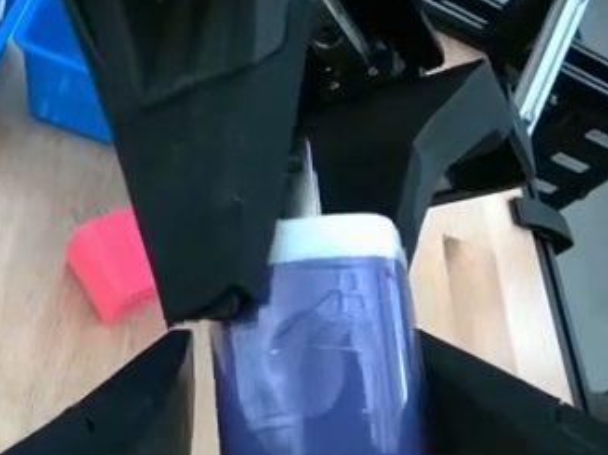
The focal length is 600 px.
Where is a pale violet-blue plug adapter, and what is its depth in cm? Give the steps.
Pixel: (313, 359)
Edge pixels: (248, 312), (411, 302)
Apparent span = sqrt((411 - 248)**2 + (312 - 302)**2) = 163 px
Actual span ~ 2.4 cm
Depth = focal length * actual span / apparent span = 600 * 2.4 / 163 = 8.8 cm
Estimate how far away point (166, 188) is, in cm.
8.6
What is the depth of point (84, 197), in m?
0.31
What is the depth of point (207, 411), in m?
0.28
